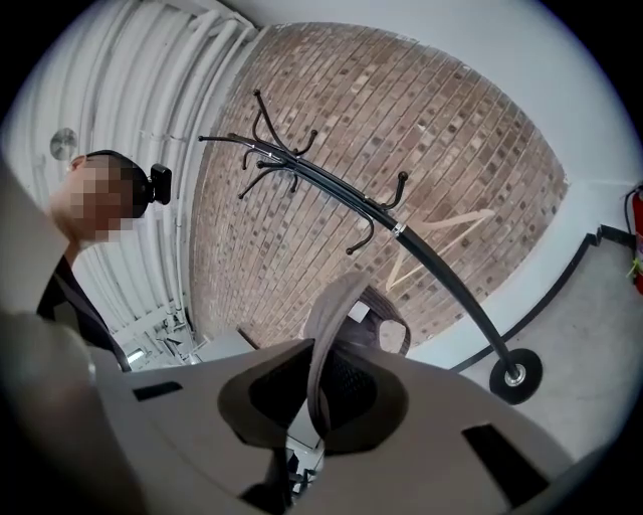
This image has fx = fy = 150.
Query: Compare the spot at (x=282, y=283) with the spot at (x=333, y=213): which one is closer to the camera?
Result: spot at (x=333, y=213)
Query: I need to know if the spot at (x=425, y=177) is closer than 100 centimeters to the camera. Answer yes or no.
Result: Yes
Query: How far apart, point to point, are the spot at (x=200, y=338) and the spot at (x=425, y=177) (cm)?
Result: 429.5
Query: From where this photo was taken, how far away is the spot at (x=298, y=225) (cm)?
Result: 84.7
Query: I'd like the distance from the camera to the spot at (x=405, y=294). Answer in cm.
Result: 72.0
Query: Give me the depth of the spot at (x=200, y=338). Answer in cm.
Result: 266.8
Query: distance camera the spot at (x=189, y=325)
Answer in cm.
Result: 233.1
